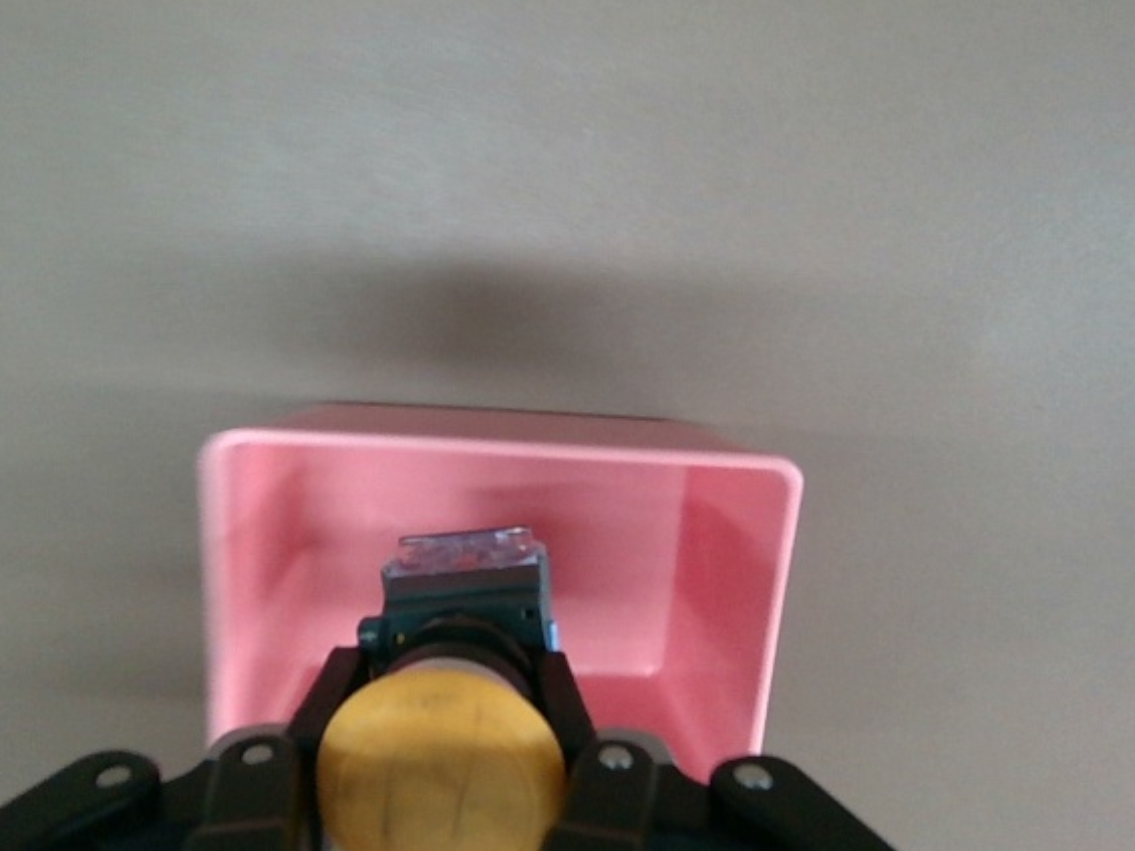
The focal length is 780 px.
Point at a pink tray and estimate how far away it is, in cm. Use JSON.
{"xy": [665, 526], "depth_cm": 26.4}
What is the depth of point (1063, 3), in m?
0.238
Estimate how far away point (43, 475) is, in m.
0.250
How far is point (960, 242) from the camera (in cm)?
25.1
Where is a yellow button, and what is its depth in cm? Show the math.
Position in the image: (441, 767)
Endpoints: (318, 780), (564, 780)
Size in the image = 564 - 318 = 246 px
Actual size ≈ 3.8 cm
Distance from the camera = focal length · actual size / size in the image = 780 · 3.8 / 246 = 12.0 cm
